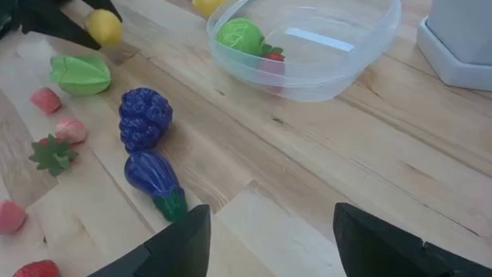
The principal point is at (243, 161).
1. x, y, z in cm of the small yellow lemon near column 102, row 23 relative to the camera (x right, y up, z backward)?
(-16.5, 16.2, -35.9)
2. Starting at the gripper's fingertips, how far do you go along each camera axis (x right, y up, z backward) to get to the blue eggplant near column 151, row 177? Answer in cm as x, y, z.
(-8.5, 0.6, -13.8)
